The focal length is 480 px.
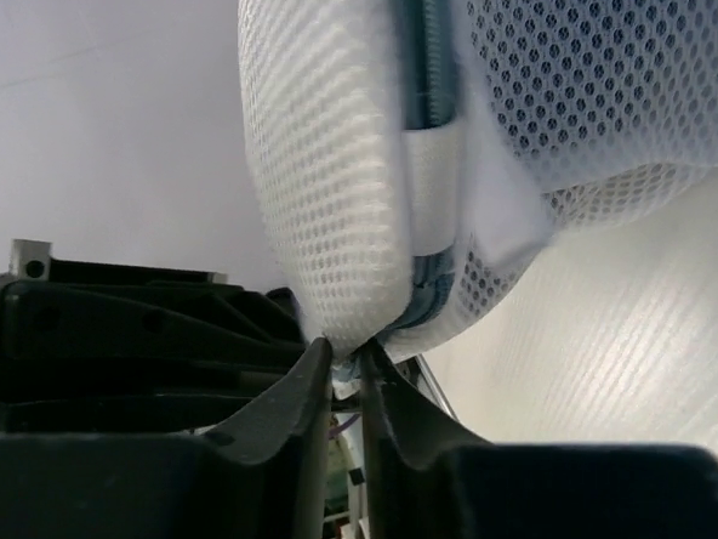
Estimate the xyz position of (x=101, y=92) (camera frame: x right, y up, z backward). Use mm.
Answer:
(-305, 209, -561)

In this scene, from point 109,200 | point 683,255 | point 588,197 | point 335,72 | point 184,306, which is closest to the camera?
point 335,72

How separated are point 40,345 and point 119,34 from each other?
0.502 metres

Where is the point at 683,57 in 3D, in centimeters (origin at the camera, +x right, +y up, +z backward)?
(7.5, 4.9, -11.0)

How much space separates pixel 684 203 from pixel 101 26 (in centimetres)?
58.4

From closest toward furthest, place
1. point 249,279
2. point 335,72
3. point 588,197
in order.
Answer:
point 335,72
point 588,197
point 249,279

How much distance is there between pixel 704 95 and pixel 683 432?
0.122m

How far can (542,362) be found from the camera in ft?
0.822

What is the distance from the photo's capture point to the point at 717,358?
0.154 meters

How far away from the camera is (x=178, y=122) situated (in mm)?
615

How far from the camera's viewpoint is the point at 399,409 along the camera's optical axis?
0.087 m

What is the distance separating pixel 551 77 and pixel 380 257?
0.056 meters

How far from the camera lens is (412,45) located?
0.320 ft

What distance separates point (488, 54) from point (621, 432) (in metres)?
0.178

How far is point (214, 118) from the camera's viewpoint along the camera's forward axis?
629 mm

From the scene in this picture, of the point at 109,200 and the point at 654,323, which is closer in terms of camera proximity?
the point at 654,323

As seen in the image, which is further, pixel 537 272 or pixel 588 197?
pixel 537 272

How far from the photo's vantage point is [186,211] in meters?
0.708

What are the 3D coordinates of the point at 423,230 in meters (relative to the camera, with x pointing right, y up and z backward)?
(0.016, 0.009, -0.115)

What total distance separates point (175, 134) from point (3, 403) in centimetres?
53.9

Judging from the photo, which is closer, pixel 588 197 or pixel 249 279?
pixel 588 197

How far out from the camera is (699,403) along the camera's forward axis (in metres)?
0.164

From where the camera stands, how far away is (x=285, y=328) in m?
0.209
